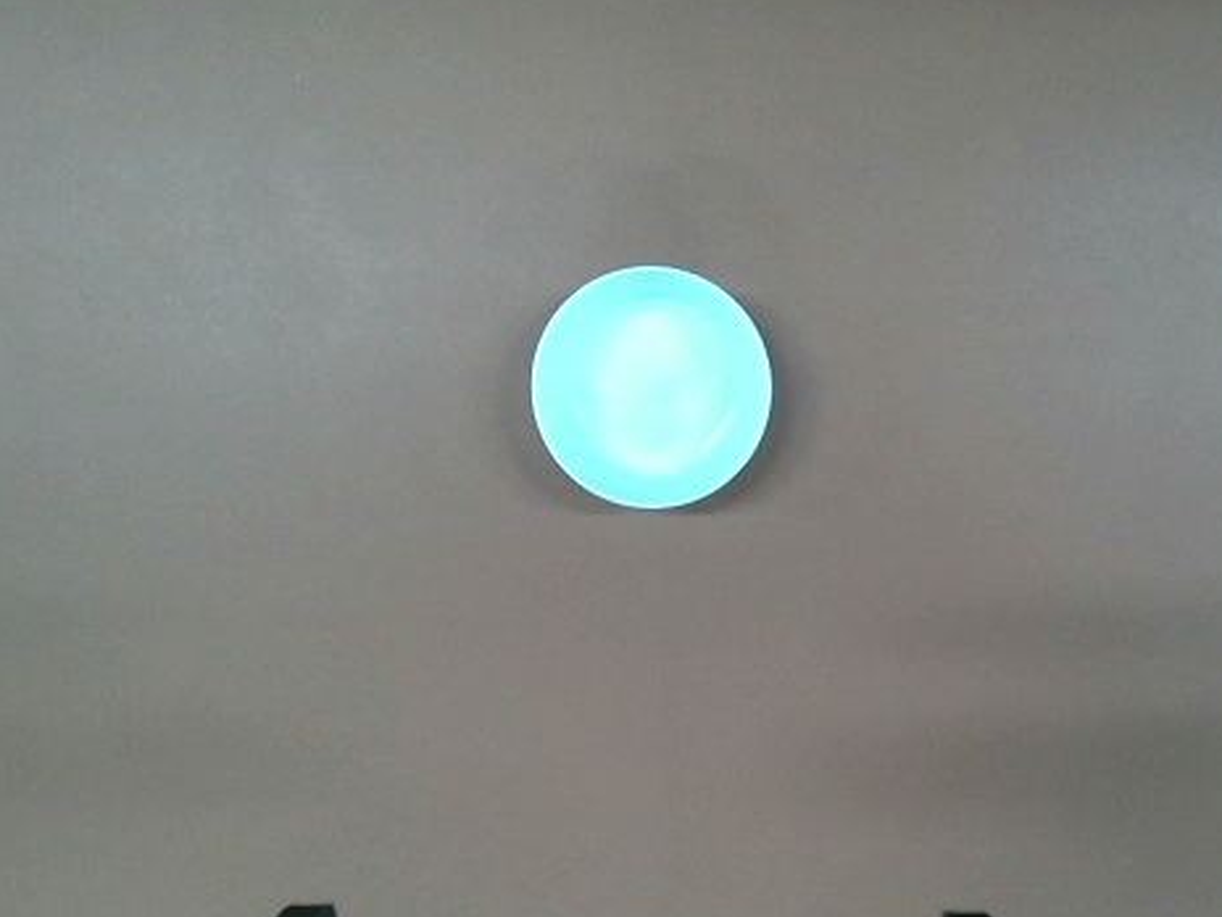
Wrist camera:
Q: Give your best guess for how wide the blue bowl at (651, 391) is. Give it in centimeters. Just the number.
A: 12.5
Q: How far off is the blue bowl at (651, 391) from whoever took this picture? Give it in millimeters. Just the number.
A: 545
